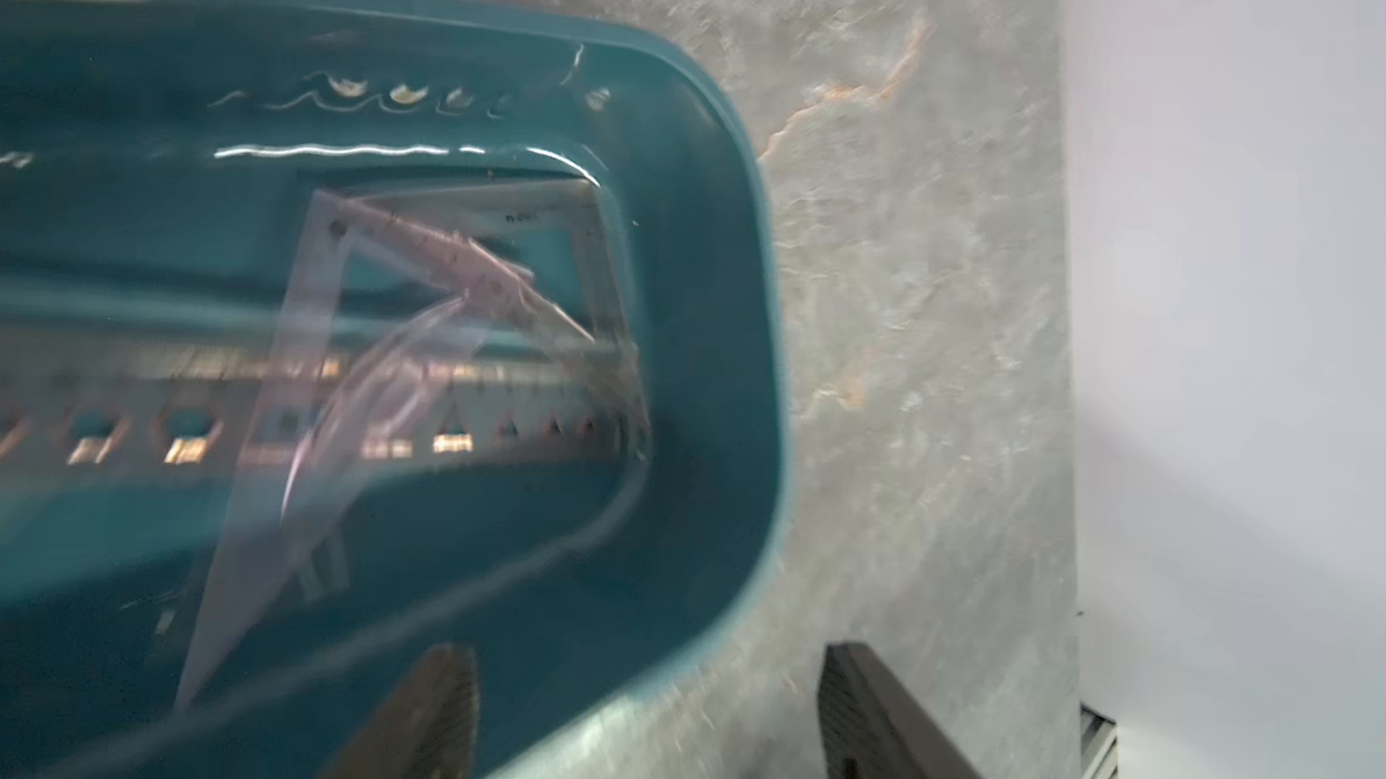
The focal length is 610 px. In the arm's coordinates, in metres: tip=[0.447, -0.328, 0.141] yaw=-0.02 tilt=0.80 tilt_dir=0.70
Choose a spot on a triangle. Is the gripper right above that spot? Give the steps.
Triangle: at (419, 285)
Spot straight below the gripper: (405, 516)
Offset right in the image ≈ 0.002 m
Offset up in the image ≈ 0.065 m
Image right, in the arm's axes = (cos(yaw), sin(yaw)) = (cos(-0.02), sin(-0.02)) = (1.000, -0.020)
Image up, in the arm's axes = (-sin(yaw), cos(yaw)) = (0.020, 1.000)
Move = offset right × image right + offset up × image up = 0.002 × (1.000, -0.020) + 0.065 × (0.020, 1.000) = (0.003, 0.065) m
Target = tip + move = (0.447, -0.328) + (0.003, 0.065) = (0.450, -0.263) m
Distance to move = √(0.003² + 0.065²) = 0.065 m
Lined up (within 0.02 m)? 0.065 ≥ 0.02, so no
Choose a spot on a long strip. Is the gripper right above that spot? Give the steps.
Long strip: at (182, 437)
Spot straight below the gripper: (405, 516)
Offset right in the image ≈ -0.055 m
Offset up in the image ≈ 0.027 m
Image right, in the arm's axes = (cos(yaw), sin(yaw)) = (cos(-0.02), sin(-0.02)) = (1.000, -0.020)
Image up, in the arm's axes = (-sin(yaw), cos(yaw)) = (0.020, 1.000)
Move = offset right × image right + offset up × image up = -0.055 × (1.000, -0.020) + 0.027 × (0.020, 1.000) = (-0.054, 0.028) m
Target = tip + move = (0.447, -0.328) + (-0.054, 0.028) = (0.393, -0.300) m
Distance to move = √((-0.054)² + 0.028²) = 0.061 m
Lined up (within 0.02 m)? 0.061 ≥ 0.02, so no
